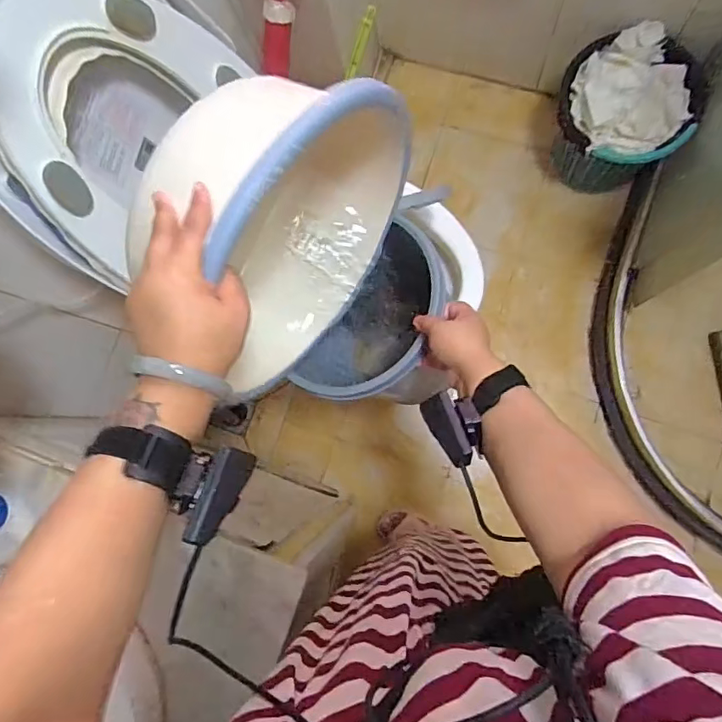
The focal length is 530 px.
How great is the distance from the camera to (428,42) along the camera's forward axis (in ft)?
4.369

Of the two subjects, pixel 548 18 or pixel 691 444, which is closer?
pixel 548 18

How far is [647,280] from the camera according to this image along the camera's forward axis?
1.196m

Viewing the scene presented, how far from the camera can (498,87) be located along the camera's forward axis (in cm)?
141.1

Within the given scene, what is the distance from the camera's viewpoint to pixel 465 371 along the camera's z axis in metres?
0.538

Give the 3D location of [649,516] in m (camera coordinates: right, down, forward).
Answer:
(0.739, 0.397, 1.337)

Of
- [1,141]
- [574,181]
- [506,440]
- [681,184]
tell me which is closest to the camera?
[506,440]

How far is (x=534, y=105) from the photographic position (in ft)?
4.564

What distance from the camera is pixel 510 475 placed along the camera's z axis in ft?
1.482

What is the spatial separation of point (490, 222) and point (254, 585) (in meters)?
1.047

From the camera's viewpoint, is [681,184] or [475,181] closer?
[681,184]

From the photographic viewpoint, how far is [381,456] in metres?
1.352

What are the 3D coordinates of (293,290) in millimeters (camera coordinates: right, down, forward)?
(-89, -94, 704)

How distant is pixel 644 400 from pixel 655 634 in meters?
1.455

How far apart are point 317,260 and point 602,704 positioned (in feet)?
1.822

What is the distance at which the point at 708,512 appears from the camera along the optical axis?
1.168 m

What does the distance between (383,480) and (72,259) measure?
89.4 centimetres

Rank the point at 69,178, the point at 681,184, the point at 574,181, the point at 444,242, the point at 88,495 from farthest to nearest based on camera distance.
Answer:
the point at 574,181 → the point at 681,184 → the point at 444,242 → the point at 69,178 → the point at 88,495

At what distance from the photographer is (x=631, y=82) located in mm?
1136

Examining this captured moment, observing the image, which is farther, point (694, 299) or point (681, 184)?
point (694, 299)

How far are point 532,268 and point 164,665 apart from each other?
111.3 centimetres

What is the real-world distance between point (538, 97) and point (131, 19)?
3.562 ft

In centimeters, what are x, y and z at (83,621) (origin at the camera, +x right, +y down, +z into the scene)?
(-15.0, 14.1, 28.6)
